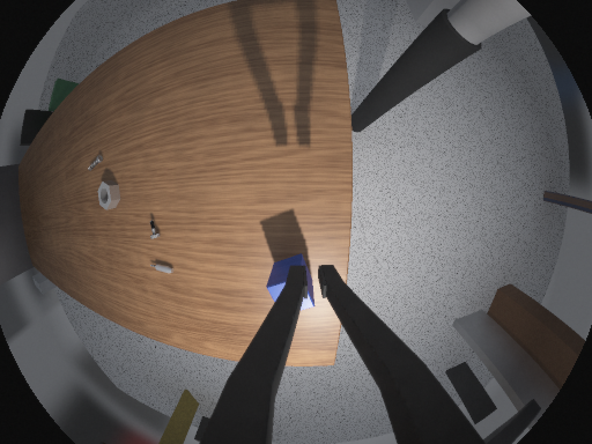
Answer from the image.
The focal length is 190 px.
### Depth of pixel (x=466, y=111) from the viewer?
76.4 cm.

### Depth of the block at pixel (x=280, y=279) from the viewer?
17.2 cm.

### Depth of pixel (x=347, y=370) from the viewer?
122.5 cm.

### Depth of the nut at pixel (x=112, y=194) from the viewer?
19.2 cm.

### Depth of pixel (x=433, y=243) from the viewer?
96.5 cm.

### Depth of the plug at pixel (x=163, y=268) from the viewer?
21.9 cm.

